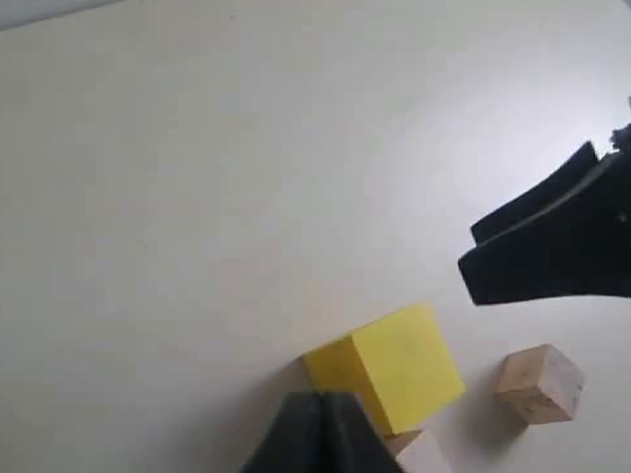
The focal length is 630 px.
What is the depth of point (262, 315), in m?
0.393
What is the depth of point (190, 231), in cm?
38.6
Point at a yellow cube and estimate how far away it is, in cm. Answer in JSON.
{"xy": [395, 362], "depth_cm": 35.4}
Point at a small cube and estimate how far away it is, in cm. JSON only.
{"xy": [538, 383], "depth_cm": 43.7}
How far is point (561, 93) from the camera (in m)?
0.631
